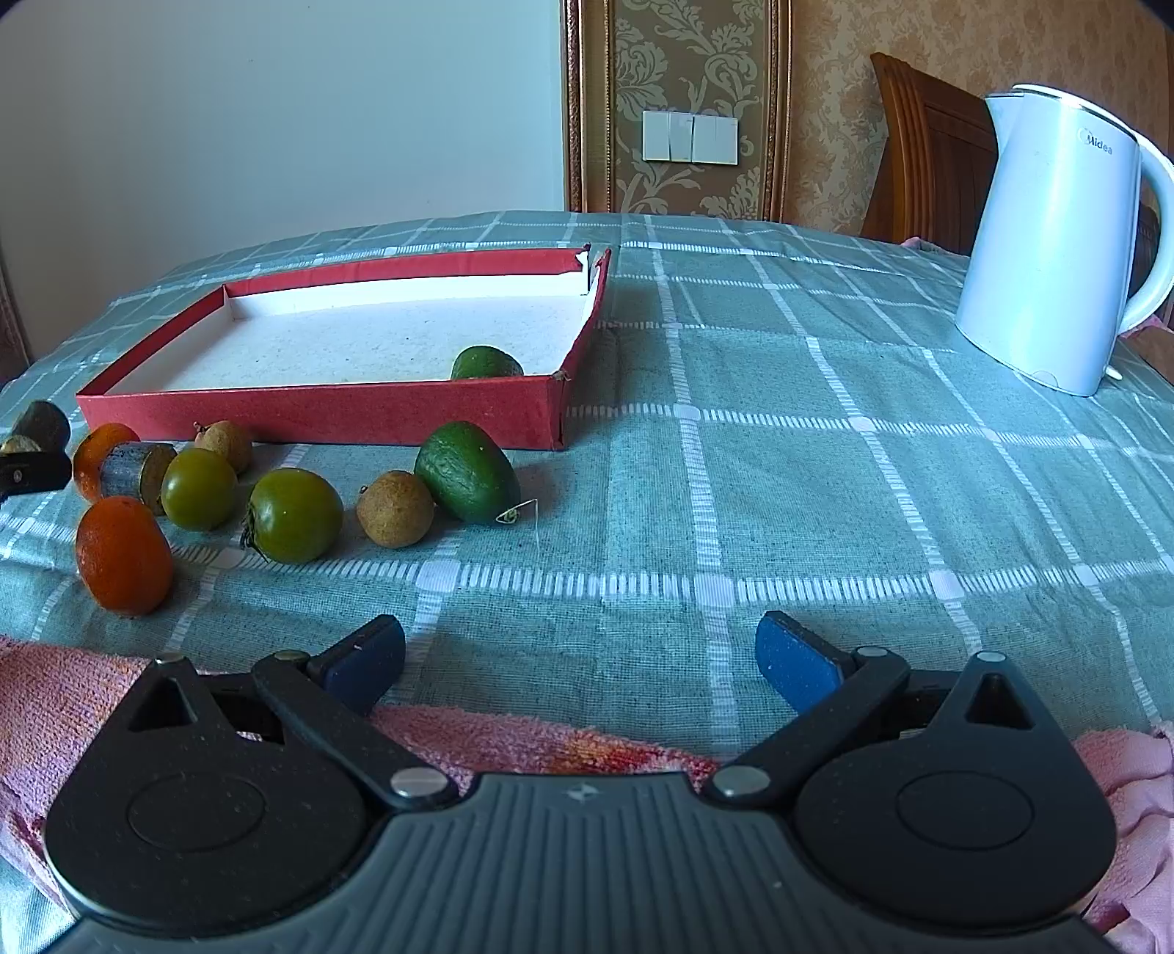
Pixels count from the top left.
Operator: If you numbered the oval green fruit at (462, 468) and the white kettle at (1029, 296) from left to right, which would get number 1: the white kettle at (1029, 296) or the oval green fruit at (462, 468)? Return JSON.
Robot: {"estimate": "the oval green fruit"}
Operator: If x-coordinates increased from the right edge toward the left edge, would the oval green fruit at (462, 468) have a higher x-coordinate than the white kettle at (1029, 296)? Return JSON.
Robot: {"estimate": "yes"}
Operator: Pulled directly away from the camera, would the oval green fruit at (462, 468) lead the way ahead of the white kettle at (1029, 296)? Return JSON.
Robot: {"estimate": "no"}
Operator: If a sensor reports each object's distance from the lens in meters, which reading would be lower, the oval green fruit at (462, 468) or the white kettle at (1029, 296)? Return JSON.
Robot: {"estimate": "the oval green fruit"}
